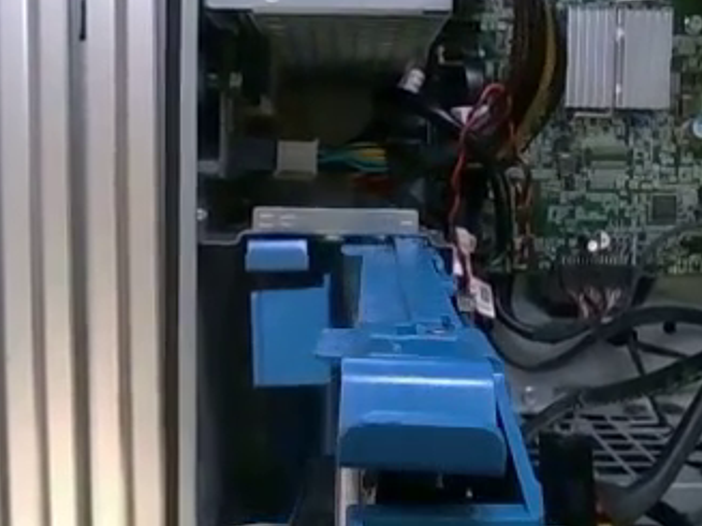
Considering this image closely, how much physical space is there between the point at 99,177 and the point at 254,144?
160 millimetres

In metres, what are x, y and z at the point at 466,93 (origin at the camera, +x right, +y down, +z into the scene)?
(0.047, -0.069, 0.343)

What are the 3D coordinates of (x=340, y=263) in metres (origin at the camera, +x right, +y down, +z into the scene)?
(-0.003, 0.000, 0.232)

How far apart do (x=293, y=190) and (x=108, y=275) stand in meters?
0.142

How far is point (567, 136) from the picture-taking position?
360 millimetres

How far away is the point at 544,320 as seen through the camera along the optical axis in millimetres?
371

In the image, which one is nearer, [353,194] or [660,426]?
[353,194]

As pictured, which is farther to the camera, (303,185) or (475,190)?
(475,190)

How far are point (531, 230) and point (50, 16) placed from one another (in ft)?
0.755

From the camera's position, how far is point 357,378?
0.107 meters

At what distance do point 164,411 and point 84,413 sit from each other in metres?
0.036

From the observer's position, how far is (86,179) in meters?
0.377

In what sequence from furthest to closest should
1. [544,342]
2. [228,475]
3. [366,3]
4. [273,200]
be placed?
[544,342] > [228,475] > [273,200] > [366,3]

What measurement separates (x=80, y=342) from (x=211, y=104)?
0.186 m

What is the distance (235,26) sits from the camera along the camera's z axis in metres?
0.236

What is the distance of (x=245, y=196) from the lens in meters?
0.253

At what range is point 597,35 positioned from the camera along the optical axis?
35.0 centimetres

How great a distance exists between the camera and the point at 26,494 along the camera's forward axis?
38.8 centimetres

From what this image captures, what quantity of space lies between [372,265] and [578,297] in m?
0.183

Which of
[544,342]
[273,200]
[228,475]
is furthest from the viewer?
[544,342]

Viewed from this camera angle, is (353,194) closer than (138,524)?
Yes

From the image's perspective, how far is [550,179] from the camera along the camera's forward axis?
1.187 ft

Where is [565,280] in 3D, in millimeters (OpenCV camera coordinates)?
(91, 7, 364)
